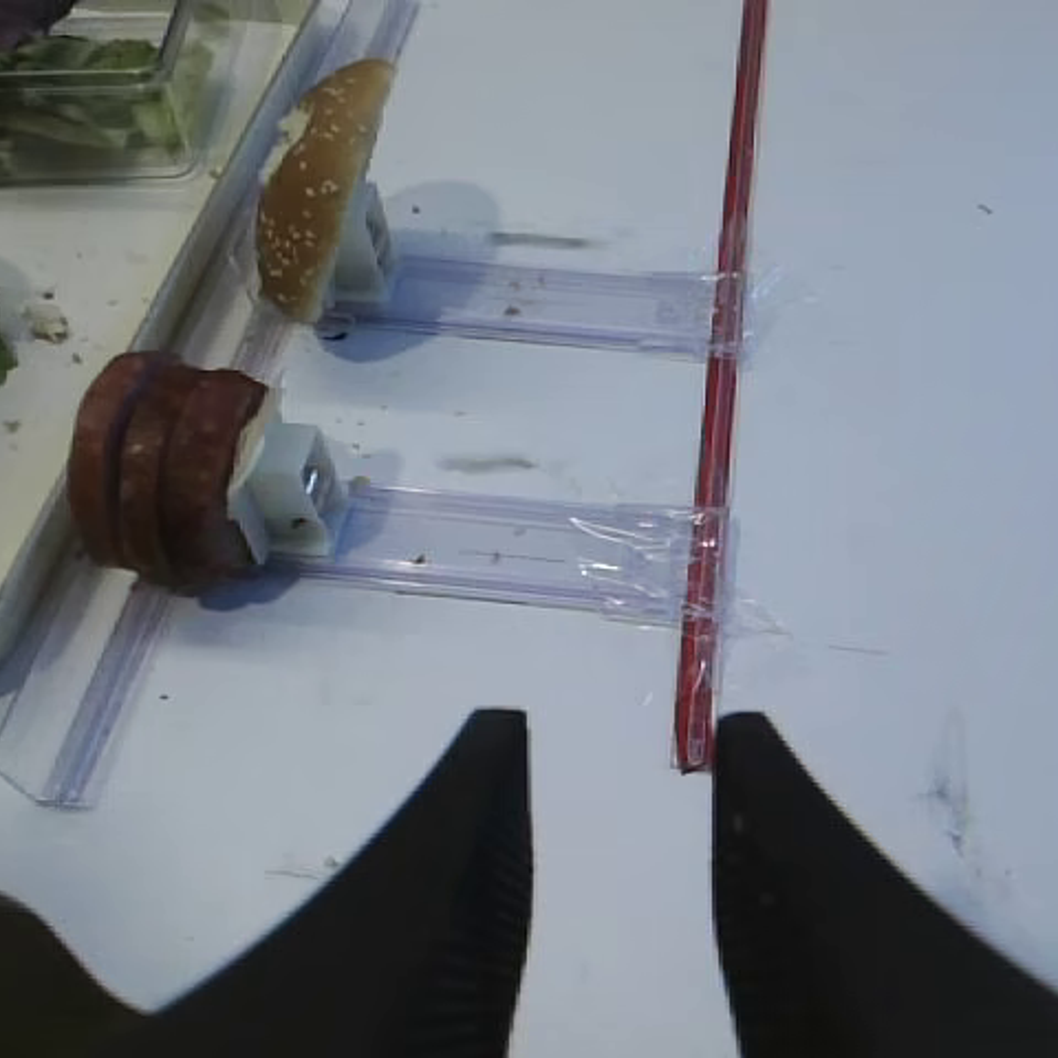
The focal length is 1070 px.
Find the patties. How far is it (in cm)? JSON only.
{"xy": [162, 468], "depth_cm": 28.8}
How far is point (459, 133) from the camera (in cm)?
46.0
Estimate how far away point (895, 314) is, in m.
0.399
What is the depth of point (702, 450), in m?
0.362
